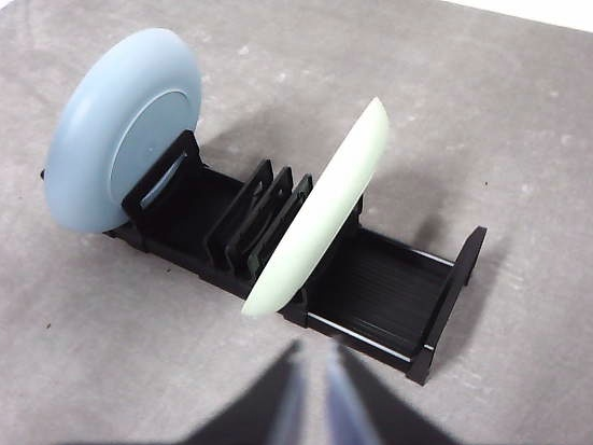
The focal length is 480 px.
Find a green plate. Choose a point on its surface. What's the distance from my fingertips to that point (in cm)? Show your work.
Where the fingertips would meet: at (321, 373), depth ≈ 12.3 cm
Green plate: at (325, 206), depth ≈ 29.3 cm
Forward = object depth - fingertip depth = 29.3 - 12.3 = 17.0 cm
Right of the fingertips ≈ 0.4 cm
Down from the fingertips ≈ -6.0 cm
Straight-line distance = √(forward² + right² + down²) = √(17.0² + 0.4² + (-6.0)²) = 18.0 cm
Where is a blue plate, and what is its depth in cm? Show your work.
Pixel: (116, 129)
Edge pixels: (54, 218), (183, 43)
Size in the image = √((183 - 54)² + (218 - 43)²) = 217 px
Actual size ≈ 18.1 cm
Depth = focal length × actual size / size in the image = 480 × 18.1 / 217 = 40.0 cm
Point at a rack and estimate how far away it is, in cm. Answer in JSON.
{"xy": [394, 303], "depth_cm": 44.7}
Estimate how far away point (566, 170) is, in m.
0.51
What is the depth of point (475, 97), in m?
0.58
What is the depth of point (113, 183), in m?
0.41
